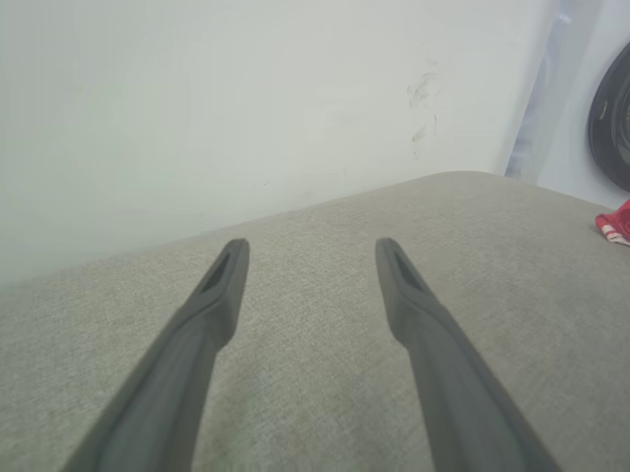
Query: What's the camera's distance to the spot at pixel (226, 383)?
1: 7.2 centimetres
2: 34.8 centimetres
3: 15.8 centimetres
Result: 3: 15.8 centimetres
Query: what depth is the spot at pixel (7, 364) at
1: 5.6 centimetres
2: 9.6 centimetres
3: 28.3 centimetres
4: 16.5 centimetres
Result: 4: 16.5 centimetres
Query: What's the depth of the spot at pixel (245, 61) in this frame?
1: 41.9 centimetres
2: 61.7 centimetres
Result: 1: 41.9 centimetres
Query: Would you say the spot at pixel (166, 89) or the spot at pixel (353, 107) is farther from the camera?
1: the spot at pixel (166, 89)
2: the spot at pixel (353, 107)
Result: 2: the spot at pixel (353, 107)
Query: How far away from the viewer does the spot at pixel (488, 276) sit?
1: 24.2 centimetres
2: 46.6 centimetres
3: 12.6 centimetres
Result: 1: 24.2 centimetres
Query: Report the depth value at the spot at pixel (171, 200).
1: 43.2 centimetres
2: 21.6 centimetres
3: 10.8 centimetres
4: 5.4 centimetres
Result: 1: 43.2 centimetres
